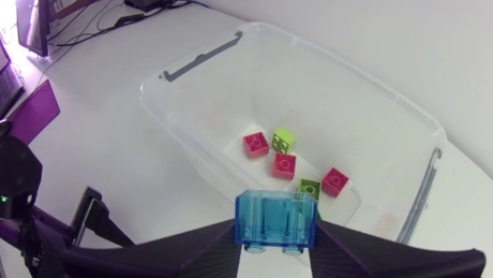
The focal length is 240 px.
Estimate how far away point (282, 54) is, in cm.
30.2
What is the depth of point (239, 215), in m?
0.094
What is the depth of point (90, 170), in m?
0.342
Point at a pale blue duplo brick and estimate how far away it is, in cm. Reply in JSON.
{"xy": [278, 220], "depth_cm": 9.4}
